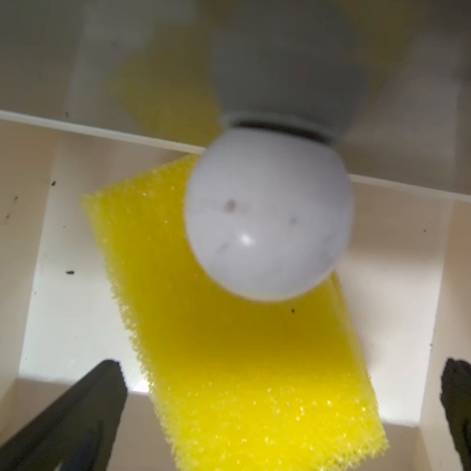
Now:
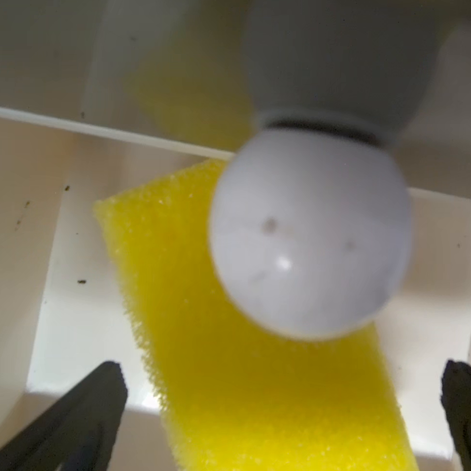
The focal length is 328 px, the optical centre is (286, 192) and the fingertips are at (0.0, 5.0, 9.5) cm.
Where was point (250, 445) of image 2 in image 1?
[231, 413]
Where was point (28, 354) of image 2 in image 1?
[20, 342]
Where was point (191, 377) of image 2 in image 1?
[177, 354]
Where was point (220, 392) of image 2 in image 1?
[203, 367]
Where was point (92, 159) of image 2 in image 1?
[78, 156]
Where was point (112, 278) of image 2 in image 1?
[99, 266]
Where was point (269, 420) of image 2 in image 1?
[245, 382]
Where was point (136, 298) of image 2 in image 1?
[123, 284]
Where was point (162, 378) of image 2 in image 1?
[149, 357]
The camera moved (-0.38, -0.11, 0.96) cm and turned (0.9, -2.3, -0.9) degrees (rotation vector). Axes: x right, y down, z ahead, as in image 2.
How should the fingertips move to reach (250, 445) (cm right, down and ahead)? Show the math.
Same point in image 1: (231, 413)
Lens distortion: small
Without the rotation = (231, 413) rotated by (-0.9, 2.3, 0.9) degrees = (240, 418)
Parallax in y = 418 - 445 = -27 px
Pixels from centre = 418 - 192 = 226 px
Depth = (focal length * move down - pixels from centre * move ahead) / parallax = (328 * (-0.11) - 226 * 0.96) / (-27) = (-36.08 - 216.96) / (-27) = -253.04 / (-27) = 9.4 cm
Right of the camera ≈ -1.0 cm
Down from the camera ≈ 6.8 cm
Offset = (right, down, depth) - fingertips = (-1.0, 6.8, 9.4) - (0.0, 5.0, 9.5) = (-1.0, 1.8, -0.1) cm
Between the fingers? maybe
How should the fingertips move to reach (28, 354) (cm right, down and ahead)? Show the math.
Same point in image 1: (20, 342)
Lens distortion: small, but non-square pixels can throw off triangulation
Estimated depth ≈ 13.5 cm
Right of the camera ≈ -10.6 cm
Down from the camera ≈ 6.2 cm
Offset = (right, down, depth) - fingertips = (-10.6, 6.2, 13.5) - (0.0, 5.0, 9.5) = (-10.6, 1.2, 4.0) cm
Between the fingers? no
